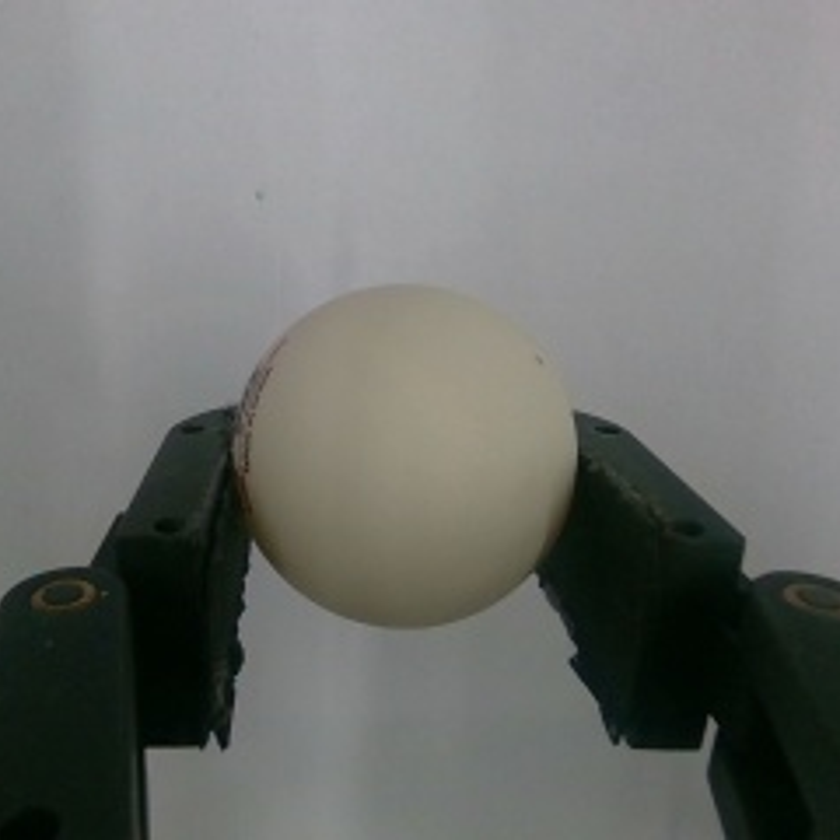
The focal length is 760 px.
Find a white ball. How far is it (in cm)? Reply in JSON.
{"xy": [404, 442], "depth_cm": 6.9}
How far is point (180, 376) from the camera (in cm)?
16.6
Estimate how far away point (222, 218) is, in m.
0.159
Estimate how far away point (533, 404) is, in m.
0.074
